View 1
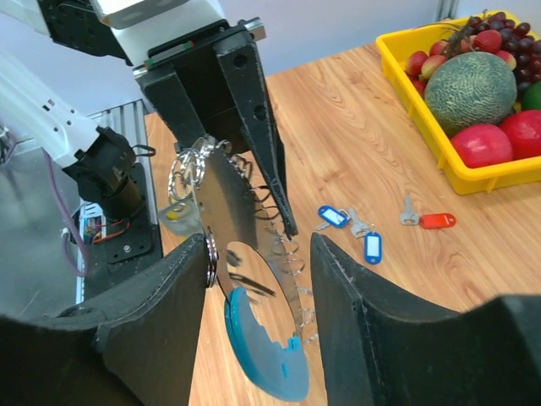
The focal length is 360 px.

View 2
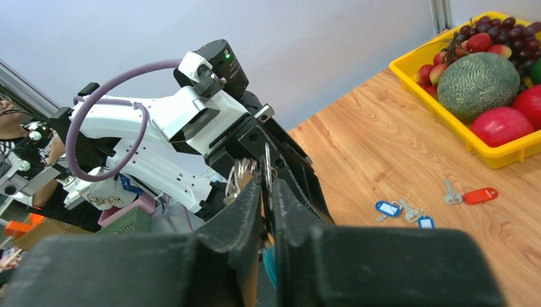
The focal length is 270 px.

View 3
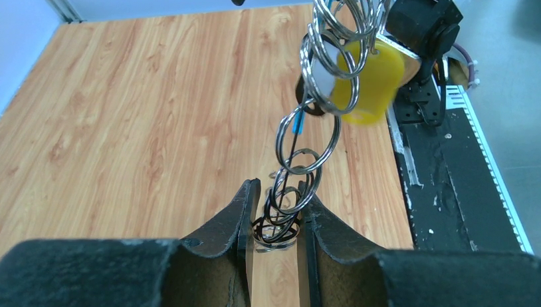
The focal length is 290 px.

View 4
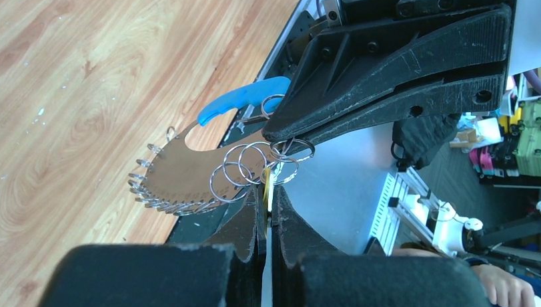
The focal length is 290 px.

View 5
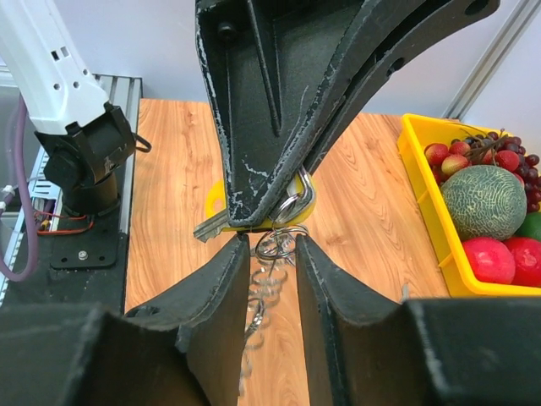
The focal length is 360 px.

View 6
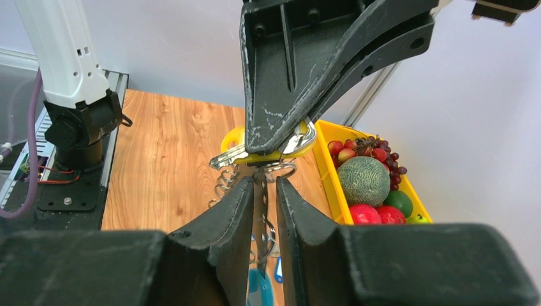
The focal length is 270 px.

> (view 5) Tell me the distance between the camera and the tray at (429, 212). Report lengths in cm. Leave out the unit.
57.4
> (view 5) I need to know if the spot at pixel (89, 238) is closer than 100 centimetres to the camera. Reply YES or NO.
YES.
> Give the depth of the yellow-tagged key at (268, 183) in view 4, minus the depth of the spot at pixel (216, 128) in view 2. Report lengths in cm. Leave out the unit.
-11.3
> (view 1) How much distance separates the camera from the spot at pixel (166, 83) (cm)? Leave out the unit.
19.2
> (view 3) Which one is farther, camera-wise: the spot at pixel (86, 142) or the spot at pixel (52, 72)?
spot at pixel (52, 72)
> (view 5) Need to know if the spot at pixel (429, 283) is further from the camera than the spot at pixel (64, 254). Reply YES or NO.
YES.
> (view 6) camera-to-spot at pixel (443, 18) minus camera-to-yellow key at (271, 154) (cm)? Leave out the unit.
59.6
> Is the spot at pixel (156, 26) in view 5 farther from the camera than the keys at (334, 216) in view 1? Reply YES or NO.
YES.
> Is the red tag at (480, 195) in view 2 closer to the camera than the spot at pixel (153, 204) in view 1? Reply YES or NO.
YES.
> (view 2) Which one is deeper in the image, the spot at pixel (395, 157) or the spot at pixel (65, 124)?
spot at pixel (395, 157)
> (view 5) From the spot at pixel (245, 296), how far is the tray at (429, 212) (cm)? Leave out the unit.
52.1
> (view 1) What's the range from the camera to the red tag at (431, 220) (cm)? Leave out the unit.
50.0
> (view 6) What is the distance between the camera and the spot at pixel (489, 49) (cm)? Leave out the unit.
61.7
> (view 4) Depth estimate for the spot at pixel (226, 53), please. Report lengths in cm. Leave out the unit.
48.6
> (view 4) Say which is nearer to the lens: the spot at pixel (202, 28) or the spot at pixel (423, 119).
spot at pixel (202, 28)
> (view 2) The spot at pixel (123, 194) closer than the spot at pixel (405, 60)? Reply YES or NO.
NO.
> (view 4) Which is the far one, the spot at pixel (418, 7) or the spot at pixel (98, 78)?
spot at pixel (98, 78)
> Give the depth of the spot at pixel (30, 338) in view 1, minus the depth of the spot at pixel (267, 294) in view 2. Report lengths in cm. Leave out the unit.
-45.8
